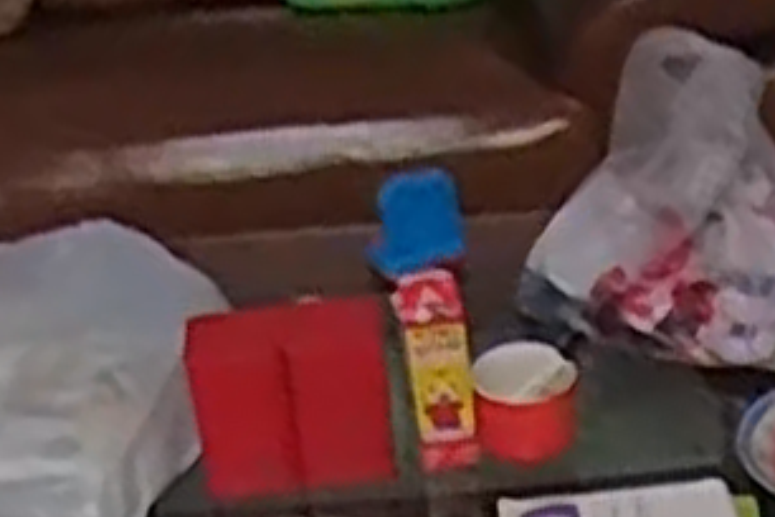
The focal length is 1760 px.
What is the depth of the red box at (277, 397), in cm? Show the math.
Opposite edges: (193, 406), (389, 384)
Physical size ≈ 17.6 cm
Apparent size = √((389 − 193)² + (406 − 384)²) = 197 px
Depth = focal length × physical size ÷ apparent size = 1760 × 17.6 ÷ 197 = 157.2 cm
